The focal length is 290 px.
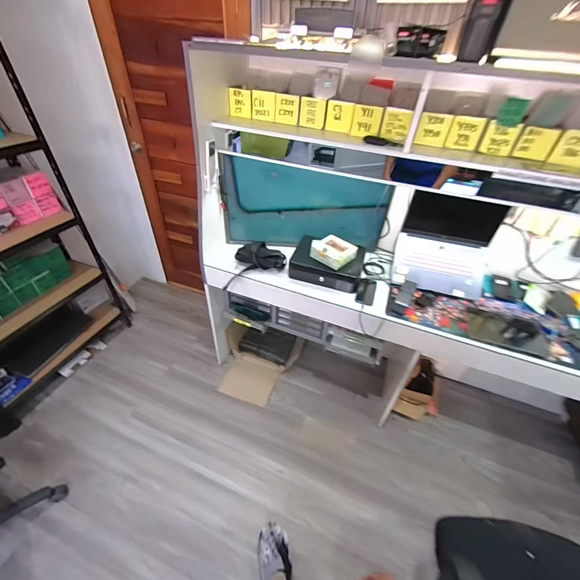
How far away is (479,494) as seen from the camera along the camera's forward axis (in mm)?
1336

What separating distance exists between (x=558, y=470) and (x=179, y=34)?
107.16 inches

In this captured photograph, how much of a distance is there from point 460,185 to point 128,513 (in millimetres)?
2734

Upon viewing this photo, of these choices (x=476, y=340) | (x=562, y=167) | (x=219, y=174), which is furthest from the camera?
(x=219, y=174)

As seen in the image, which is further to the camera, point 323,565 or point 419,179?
point 419,179

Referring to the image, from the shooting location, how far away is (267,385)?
1636 mm

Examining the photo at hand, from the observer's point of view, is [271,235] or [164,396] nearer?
[271,235]

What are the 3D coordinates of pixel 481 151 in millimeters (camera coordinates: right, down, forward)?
(594, -428, 889)

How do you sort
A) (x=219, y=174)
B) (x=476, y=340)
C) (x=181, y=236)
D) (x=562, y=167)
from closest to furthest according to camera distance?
(x=562, y=167) < (x=476, y=340) < (x=219, y=174) < (x=181, y=236)

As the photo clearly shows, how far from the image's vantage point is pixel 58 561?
1036 mm

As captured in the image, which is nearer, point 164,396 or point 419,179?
point 164,396

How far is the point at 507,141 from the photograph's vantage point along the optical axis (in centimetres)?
85.2

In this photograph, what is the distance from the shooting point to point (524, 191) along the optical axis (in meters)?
1.678

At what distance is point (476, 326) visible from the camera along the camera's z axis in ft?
4.536

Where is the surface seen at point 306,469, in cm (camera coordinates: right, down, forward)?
(8.2, 86.4, 138.5)

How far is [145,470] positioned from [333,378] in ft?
3.375

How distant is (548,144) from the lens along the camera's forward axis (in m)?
0.818

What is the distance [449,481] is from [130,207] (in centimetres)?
244.9

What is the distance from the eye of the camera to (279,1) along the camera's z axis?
3.292 ft

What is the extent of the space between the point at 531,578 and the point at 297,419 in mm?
981

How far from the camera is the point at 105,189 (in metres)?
1.830

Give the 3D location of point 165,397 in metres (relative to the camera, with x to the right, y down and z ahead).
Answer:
(-0.680, 0.588, 1.571)

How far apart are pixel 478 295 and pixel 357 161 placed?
141.3 cm
